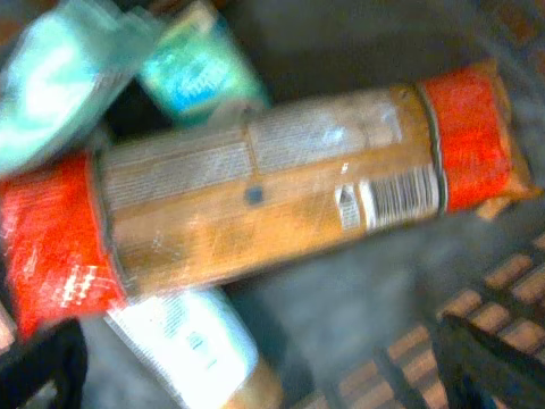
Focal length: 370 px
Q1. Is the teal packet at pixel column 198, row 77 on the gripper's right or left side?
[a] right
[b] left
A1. b

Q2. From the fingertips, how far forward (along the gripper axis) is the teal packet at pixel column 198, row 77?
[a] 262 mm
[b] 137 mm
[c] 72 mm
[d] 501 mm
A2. b

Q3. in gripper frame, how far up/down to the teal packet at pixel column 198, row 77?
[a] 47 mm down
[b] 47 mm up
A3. b

